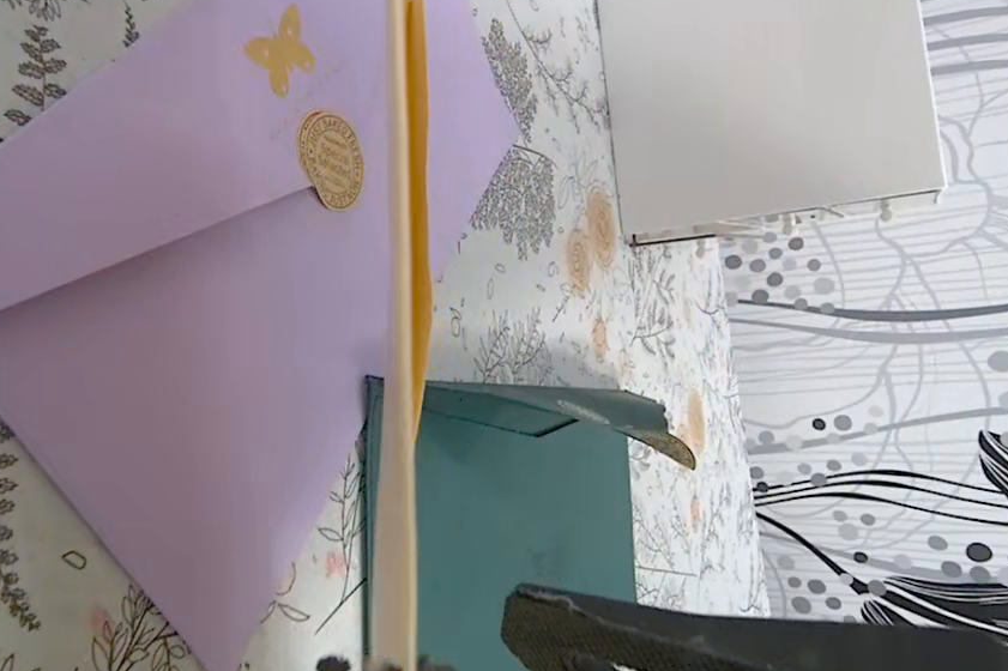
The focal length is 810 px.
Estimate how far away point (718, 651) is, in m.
0.133
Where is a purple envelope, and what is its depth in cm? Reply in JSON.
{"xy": [132, 274], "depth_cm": 16.4}
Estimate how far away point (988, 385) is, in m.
0.619
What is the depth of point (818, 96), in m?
0.390
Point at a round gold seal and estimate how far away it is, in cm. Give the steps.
Position in the image: (331, 159)
Endpoints: (319, 111), (344, 209)
Size in pixels = √((344 − 319)² + (209 − 111)²) = 101 px
Physical size ≈ 2.6 cm
Distance = focal length × physical size ÷ size in pixels = 810 × 2.6 ÷ 101 = 20.9 cm
